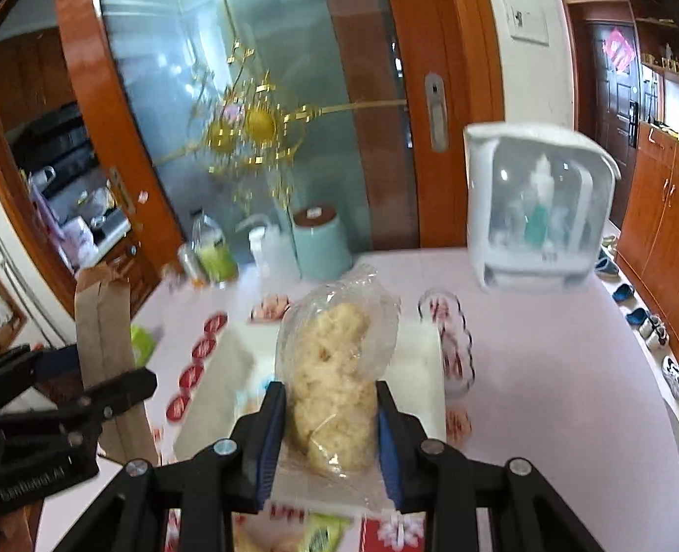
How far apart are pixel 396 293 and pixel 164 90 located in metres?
0.677

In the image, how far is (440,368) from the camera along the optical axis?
0.322m

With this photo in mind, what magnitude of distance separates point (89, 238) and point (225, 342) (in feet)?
4.391

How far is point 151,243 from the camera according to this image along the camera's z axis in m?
0.752

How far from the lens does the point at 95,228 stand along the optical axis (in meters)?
1.221

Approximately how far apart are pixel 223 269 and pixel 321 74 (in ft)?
1.564

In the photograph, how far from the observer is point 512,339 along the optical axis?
426 millimetres

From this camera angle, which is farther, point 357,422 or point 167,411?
point 167,411

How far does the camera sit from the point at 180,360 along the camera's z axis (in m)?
0.513

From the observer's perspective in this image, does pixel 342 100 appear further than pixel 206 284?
No

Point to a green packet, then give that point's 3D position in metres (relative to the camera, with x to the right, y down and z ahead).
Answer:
(319, 543), at (-0.019, 0.289, 0.232)

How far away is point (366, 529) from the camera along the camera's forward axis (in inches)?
9.84

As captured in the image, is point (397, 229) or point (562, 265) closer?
point (562, 265)

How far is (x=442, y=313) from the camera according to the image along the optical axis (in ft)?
1.638

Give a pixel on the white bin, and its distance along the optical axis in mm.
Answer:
(419, 395), 381 mm

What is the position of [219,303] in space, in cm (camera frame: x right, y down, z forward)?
(-27.0, 5.8, 63.6)

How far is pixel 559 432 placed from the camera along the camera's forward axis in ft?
0.934

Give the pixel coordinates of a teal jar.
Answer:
[319,240]

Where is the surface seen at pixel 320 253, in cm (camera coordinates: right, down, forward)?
(-3.8, -4.4, 58.6)

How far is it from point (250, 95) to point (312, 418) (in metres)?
0.614

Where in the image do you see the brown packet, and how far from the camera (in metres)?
(105, 337), 0.122 metres
